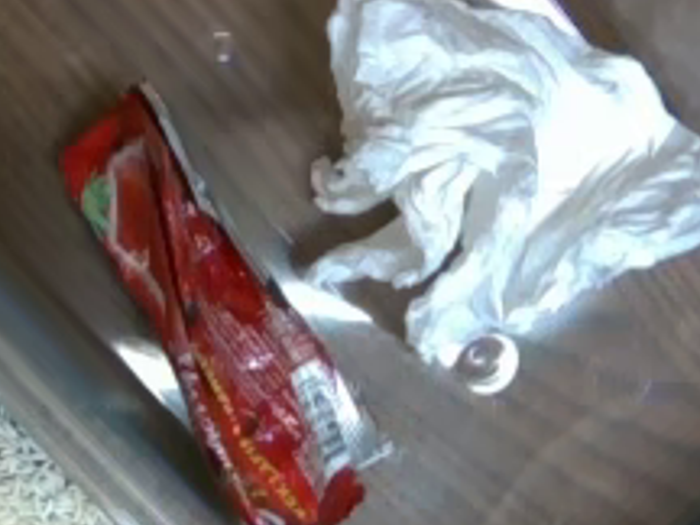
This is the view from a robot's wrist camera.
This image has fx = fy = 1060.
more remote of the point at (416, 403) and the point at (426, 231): The point at (416, 403)
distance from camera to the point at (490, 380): 33.1 cm
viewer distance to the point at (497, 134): 26.2 cm
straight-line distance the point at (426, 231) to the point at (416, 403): 8.0 cm
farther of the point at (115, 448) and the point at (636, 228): The point at (636, 228)
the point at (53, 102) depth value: 29.1 cm
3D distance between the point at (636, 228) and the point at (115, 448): 15.3 cm
